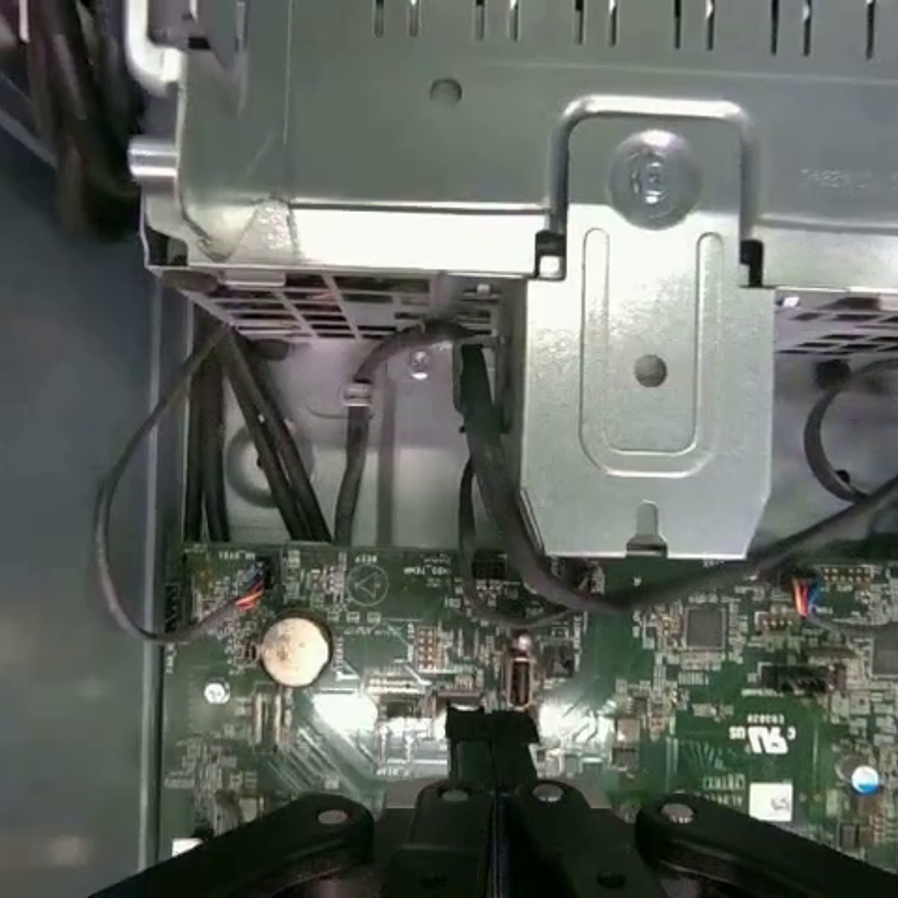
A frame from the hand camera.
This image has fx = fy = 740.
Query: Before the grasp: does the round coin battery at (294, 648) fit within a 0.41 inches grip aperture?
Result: Nope.
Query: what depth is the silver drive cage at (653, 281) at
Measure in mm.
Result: 142 millimeters.
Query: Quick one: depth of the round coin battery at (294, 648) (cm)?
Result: 21.6 centimeters.
